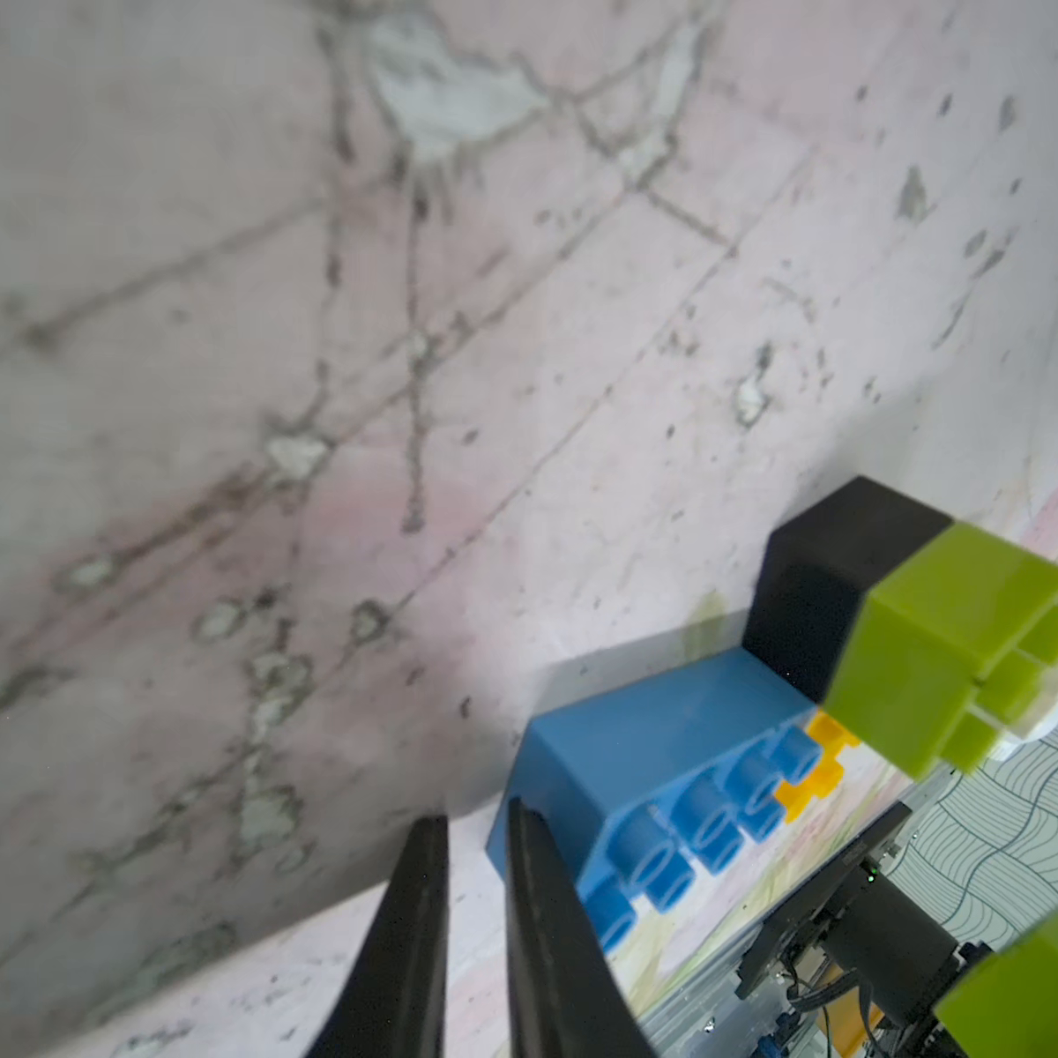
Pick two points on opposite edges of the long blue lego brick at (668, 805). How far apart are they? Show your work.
Real size: about 3.6 cm
Opposite edges: (591, 698), (717, 872)
Size in the image = sqrt((717 - 591)^2 + (872 - 698)^2) = 215 px
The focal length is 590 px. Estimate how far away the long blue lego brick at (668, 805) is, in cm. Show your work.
Distance from the camera = focal length * real size / size in the image = 590 * 3.6 / 215 = 9.9 cm
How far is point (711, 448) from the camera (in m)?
0.091
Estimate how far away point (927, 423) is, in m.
0.136
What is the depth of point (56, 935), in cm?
6.3
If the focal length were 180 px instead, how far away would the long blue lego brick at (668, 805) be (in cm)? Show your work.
Distance from the camera = focal length * real size / size in the image = 180 * 3.6 / 215 = 3.0 cm
